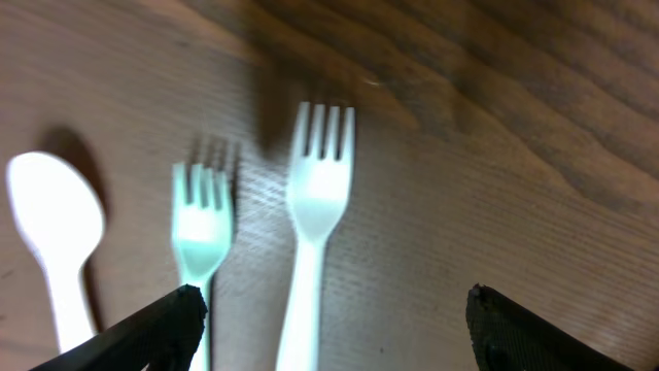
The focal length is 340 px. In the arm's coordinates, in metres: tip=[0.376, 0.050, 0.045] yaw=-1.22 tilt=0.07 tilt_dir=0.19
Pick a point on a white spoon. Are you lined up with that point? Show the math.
White spoon: at (56, 205)
Going straight down, the gripper lands at: (329, 218)
Offset right in the picture ~ -0.116 m
Offset up in the picture ~ 0.006 m
Picture right, in the arm's axes = (cos(yaw), sin(yaw)) = (cos(-1.22), sin(-1.22)) = (0.344, -0.939)
Picture up, in the arm's axes = (-sin(yaw), cos(yaw)) = (0.939, 0.344)
Move = offset right * picture right + offset up * picture up = -0.116 * (0.344, -0.939) + 0.006 * (0.939, 0.344) = (-0.034, 0.111) m
Target = tip + move = (0.376, 0.050) + (-0.034, 0.111) = (0.342, 0.161) m
Length of the move = sqrt((-0.034)**2 + 0.111**2) = 0.116 m
Lined up (within 0.02 m)? 0.116 >= 0.02, so no
